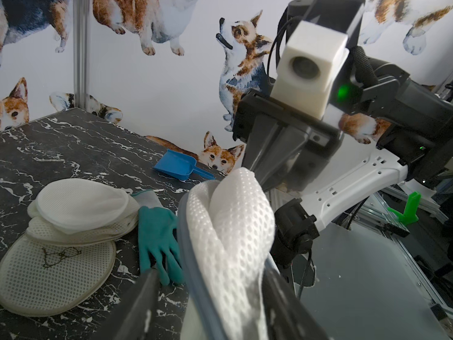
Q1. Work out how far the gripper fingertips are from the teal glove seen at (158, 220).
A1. 396 millimeters.

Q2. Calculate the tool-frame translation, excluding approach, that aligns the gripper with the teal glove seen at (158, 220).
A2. 121 millimeters left; 230 millimeters down.

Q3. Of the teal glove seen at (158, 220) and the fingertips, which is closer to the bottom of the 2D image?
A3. The fingertips.

